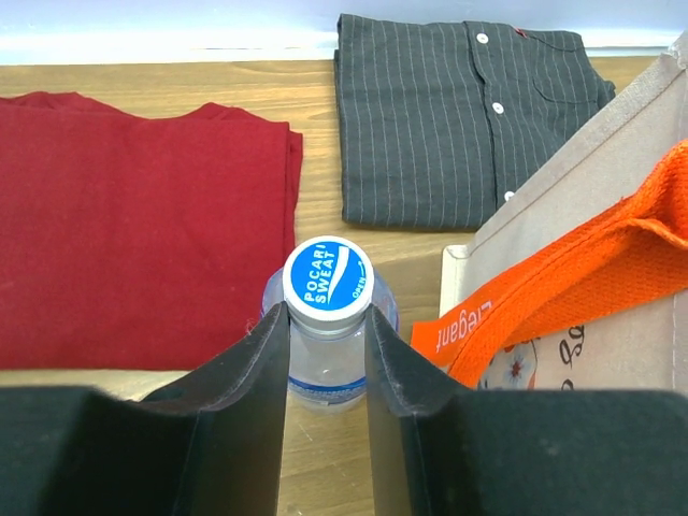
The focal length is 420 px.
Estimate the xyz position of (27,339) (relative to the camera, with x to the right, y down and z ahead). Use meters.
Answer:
(-0.222, 0.053, 0.288)

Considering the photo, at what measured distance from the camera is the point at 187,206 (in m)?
0.338

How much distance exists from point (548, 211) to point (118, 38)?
1.365 ft

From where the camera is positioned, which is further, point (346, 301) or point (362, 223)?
point (362, 223)

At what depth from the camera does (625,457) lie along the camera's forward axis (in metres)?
0.030

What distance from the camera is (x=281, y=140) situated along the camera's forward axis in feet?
1.214

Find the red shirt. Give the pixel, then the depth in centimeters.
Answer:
(130, 226), 32.6 centimeters

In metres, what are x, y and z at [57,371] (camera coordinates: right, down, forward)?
(-0.210, 0.079, 0.303)

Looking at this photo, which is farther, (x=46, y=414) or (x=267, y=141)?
(x=267, y=141)

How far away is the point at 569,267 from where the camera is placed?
5.55 inches

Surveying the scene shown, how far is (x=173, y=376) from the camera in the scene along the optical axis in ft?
1.022

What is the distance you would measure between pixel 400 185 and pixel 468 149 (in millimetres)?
72

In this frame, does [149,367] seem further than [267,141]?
No

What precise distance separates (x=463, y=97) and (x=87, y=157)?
0.335 m

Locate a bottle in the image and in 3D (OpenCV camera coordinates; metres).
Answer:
(328, 282), at (-0.006, 0.006, 0.137)

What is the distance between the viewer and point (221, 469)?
6.8 cm

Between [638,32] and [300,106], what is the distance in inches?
16.46

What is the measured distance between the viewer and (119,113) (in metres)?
0.364

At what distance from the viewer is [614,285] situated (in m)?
0.135
